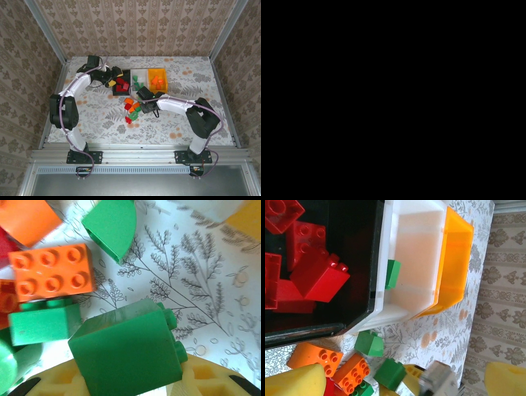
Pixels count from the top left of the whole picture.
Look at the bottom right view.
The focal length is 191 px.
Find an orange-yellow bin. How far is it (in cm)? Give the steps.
Pixel: (456, 262)
Edges: (437, 313), (464, 220)
Size in the image = sqrt((464 - 437)^2 + (313 - 220)^2) = 97 px
True size ≈ 17.8 cm
Depth = focal length * true size / size in the image = 191 * 17.8 / 97 = 35.0 cm
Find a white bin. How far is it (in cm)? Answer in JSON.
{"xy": [414, 248], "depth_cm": 29.0}
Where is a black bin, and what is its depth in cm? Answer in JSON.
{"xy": [374, 252], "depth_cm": 17.8}
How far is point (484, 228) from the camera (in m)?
0.637
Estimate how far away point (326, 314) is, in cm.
21.0
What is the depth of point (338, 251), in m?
0.205
